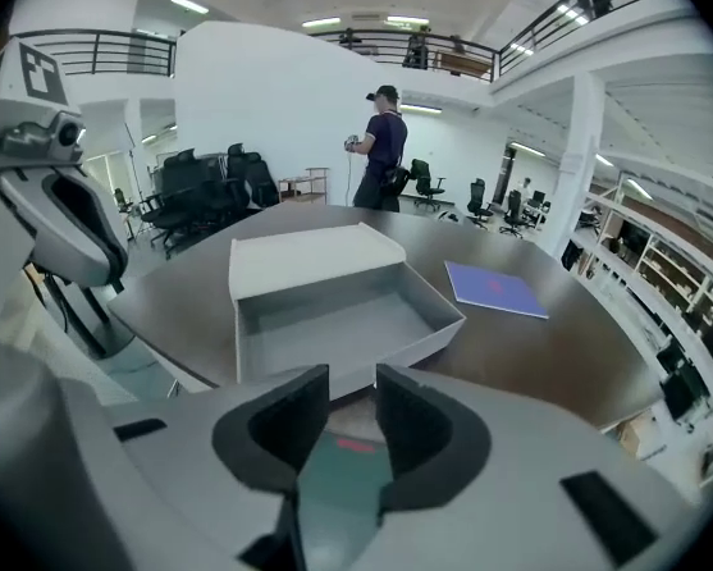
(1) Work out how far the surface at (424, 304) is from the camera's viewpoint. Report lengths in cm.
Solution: About 28.3cm from the camera.
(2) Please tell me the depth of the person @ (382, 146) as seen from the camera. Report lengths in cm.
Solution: 128.7cm.
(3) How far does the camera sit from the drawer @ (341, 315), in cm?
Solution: Close to 28.0cm.
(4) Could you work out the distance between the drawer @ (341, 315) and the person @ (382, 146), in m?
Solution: About 1.529m.
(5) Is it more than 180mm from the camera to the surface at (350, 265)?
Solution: yes
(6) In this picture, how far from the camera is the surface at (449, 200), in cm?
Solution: Approximately 444.5cm.
